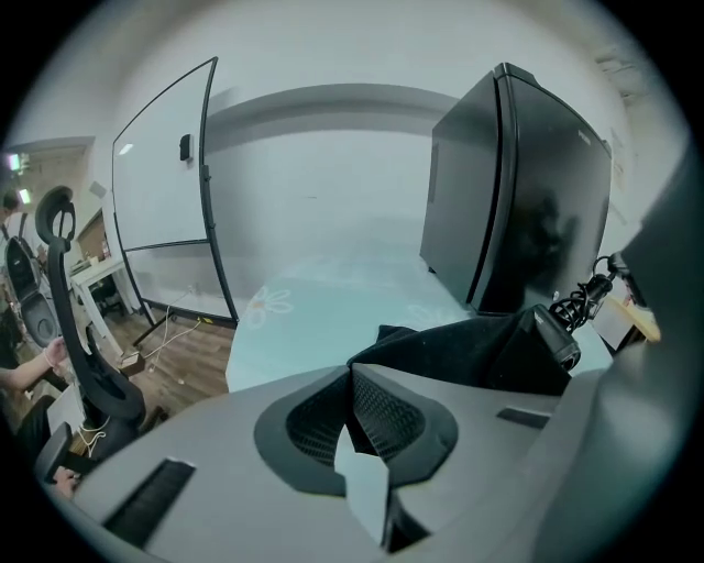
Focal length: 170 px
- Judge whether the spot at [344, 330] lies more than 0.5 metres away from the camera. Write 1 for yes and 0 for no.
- 0
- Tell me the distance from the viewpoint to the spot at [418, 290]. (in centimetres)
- around 39.4 centimetres
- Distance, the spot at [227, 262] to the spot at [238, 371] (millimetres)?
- around 1060 millimetres
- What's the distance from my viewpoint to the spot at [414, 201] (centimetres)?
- around 73.6 centimetres
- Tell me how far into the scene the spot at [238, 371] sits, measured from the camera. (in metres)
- around 0.187 metres
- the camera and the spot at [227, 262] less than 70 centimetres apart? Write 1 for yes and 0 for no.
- 0
